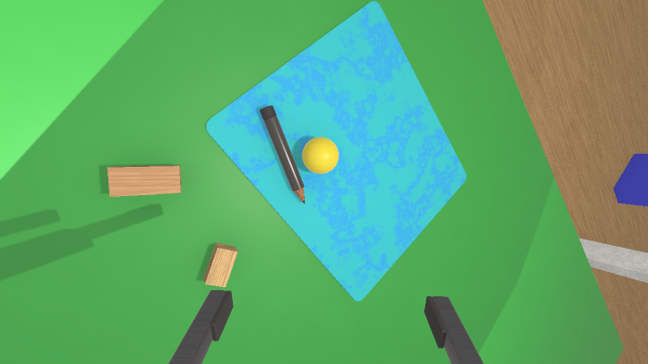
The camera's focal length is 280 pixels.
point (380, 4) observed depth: 428 millimetres
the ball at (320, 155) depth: 353 millimetres
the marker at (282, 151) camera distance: 362 millimetres
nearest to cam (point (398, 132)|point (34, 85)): point (34, 85)
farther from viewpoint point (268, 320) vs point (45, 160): point (268, 320)
